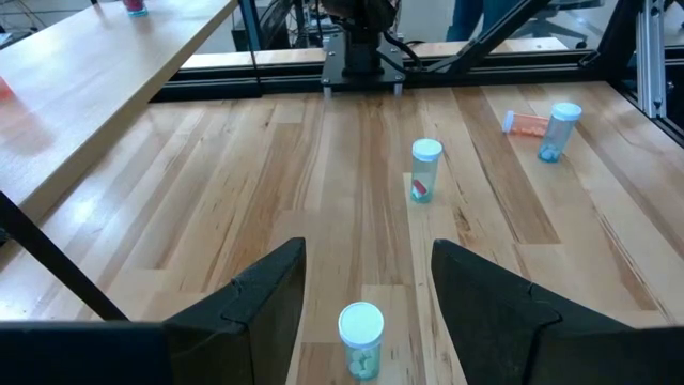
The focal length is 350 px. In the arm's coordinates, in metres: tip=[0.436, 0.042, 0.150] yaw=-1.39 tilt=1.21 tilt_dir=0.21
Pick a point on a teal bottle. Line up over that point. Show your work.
Teal bottle: at (362, 337)
Going straight down, the gripper lands: below the picture
Offset right in the picture ≈ -0.009 m
Offset up in the picture ≈ 0.023 m
Picture right, in the arm's axes = (cos(yaw), sin(yaw)) = (cos(-1.39), sin(-1.39)) = (0.180, -0.984)
Picture up, in the arm's axes = (-sin(yaw), cos(yaw)) = (0.984, 0.180)
Move = offset right × picture right + offset up × picture up = -0.009 × (0.180, -0.984) + 0.023 × (0.984, 0.180) = (0.021, 0.013) m
Goal = tip + move = (0.436, 0.042) + (0.021, 0.013) = (0.457, 0.055) m
Distance to move = √(0.021² + 0.013²) = 0.025 m
Lined up before the move (within 0.02 m)? 0.025 ≥ 0.02, so no
